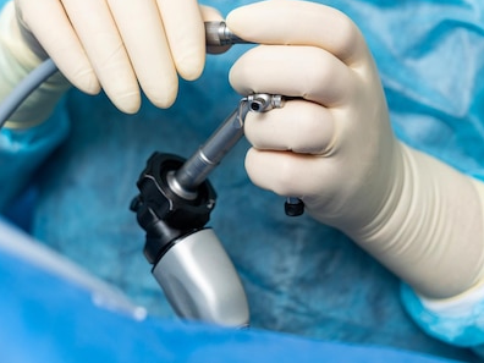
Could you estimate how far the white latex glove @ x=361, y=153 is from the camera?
About 51.6 centimeters.

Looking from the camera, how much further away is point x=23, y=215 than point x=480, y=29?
About 11.1 centimeters.

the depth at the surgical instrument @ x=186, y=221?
About 50.2 centimeters.

